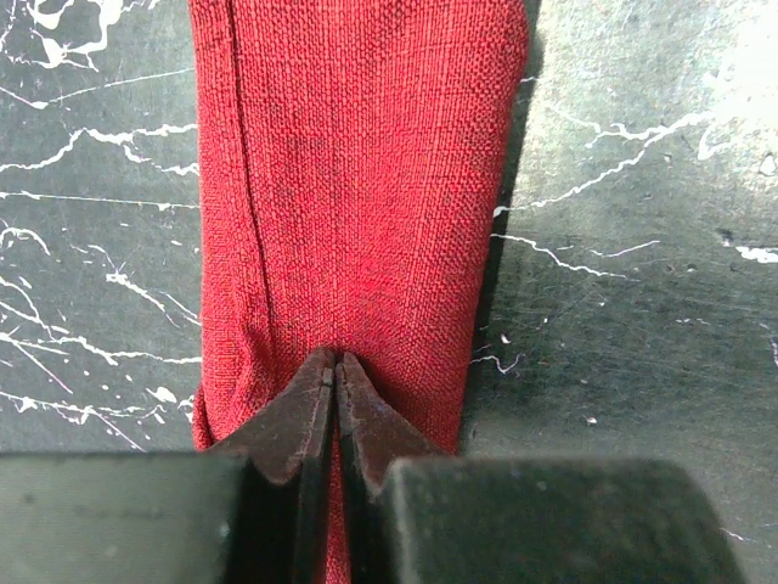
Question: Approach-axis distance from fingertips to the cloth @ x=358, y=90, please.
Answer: 39mm

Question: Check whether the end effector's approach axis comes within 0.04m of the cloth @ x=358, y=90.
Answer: nope

